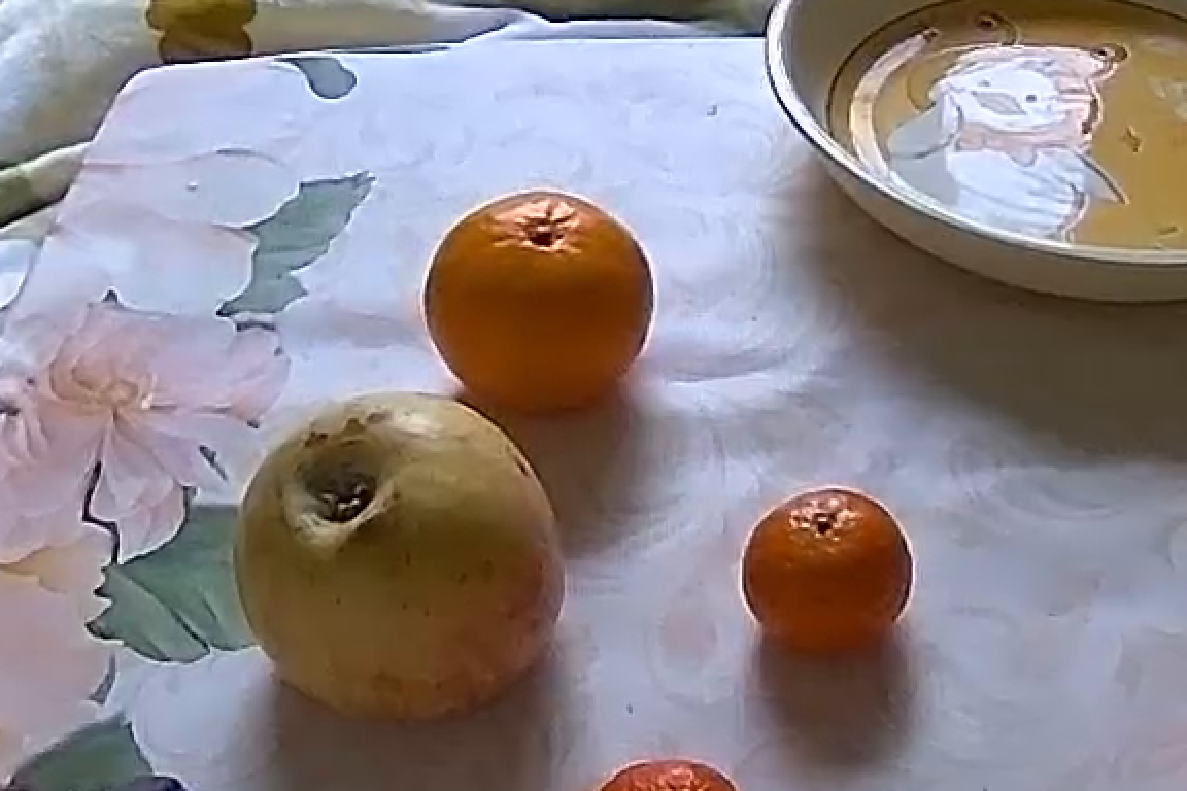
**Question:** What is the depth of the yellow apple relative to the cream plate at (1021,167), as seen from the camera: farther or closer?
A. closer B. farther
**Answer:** A.

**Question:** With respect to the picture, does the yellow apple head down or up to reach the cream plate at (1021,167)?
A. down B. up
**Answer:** B.

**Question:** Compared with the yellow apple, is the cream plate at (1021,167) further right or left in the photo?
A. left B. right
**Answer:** B.

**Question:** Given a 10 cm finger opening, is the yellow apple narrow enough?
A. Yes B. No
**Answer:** A.

